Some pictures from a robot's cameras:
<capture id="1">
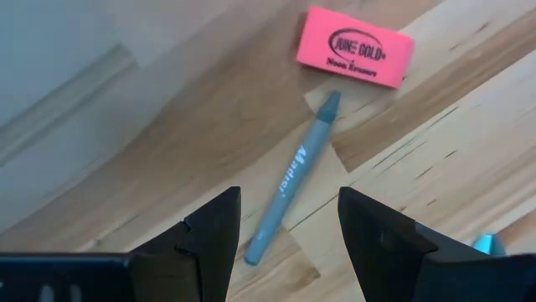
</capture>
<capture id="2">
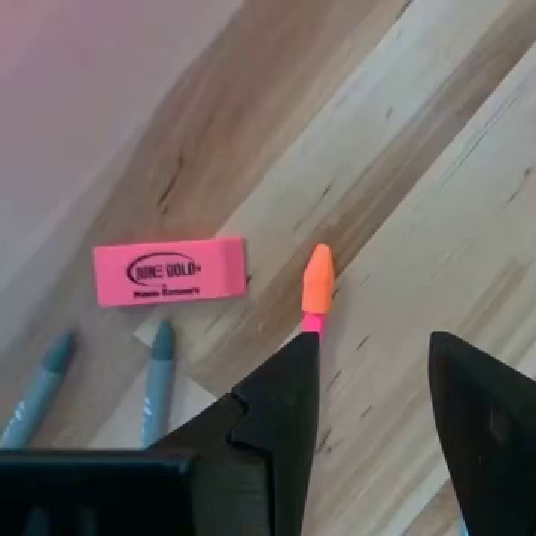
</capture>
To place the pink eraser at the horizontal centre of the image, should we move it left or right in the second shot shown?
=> right
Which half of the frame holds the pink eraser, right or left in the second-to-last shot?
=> right
